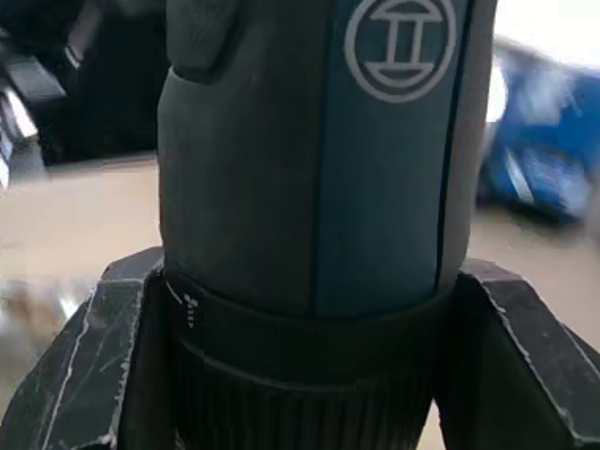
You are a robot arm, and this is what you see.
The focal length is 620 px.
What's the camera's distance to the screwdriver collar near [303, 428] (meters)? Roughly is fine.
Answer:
About 0.08 meters.
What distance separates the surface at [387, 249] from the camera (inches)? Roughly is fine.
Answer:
About 3 inches.
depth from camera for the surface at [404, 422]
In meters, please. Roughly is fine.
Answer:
About 0.08 meters.
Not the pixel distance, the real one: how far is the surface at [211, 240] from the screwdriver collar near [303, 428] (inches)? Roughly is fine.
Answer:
About 1 inch.
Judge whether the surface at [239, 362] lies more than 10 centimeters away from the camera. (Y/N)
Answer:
N.
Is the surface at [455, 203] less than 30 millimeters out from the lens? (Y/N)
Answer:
N.
